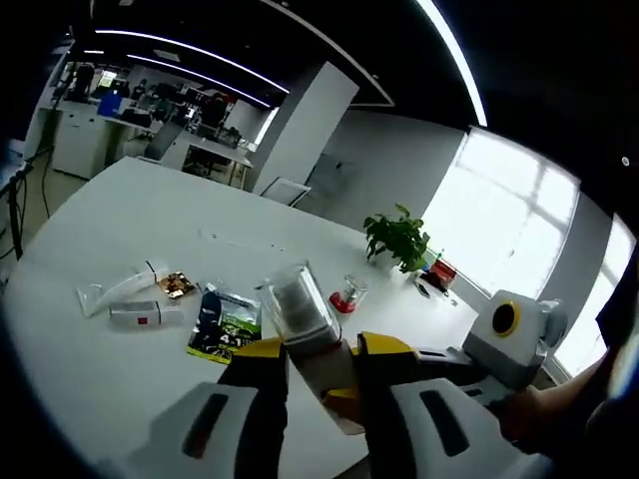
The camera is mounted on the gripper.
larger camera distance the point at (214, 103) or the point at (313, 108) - The point at (214, 103)
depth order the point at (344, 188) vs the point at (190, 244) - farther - The point at (344, 188)
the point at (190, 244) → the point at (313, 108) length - 2.82m
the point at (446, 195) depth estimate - 2.30m
